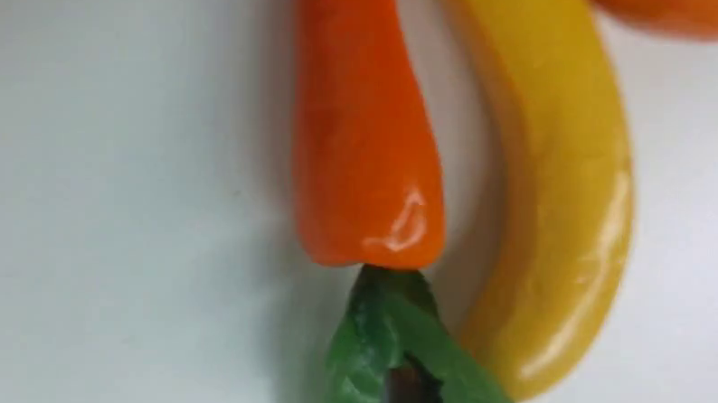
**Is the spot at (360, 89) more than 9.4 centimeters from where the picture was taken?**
Yep.

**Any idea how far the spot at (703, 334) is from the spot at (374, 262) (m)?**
0.150 meters.

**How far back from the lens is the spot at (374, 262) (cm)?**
20.6 centimeters.

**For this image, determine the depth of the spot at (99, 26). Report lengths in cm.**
20.9 centimeters.

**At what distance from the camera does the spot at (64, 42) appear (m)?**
0.206 meters.

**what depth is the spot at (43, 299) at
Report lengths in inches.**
8.3 inches.

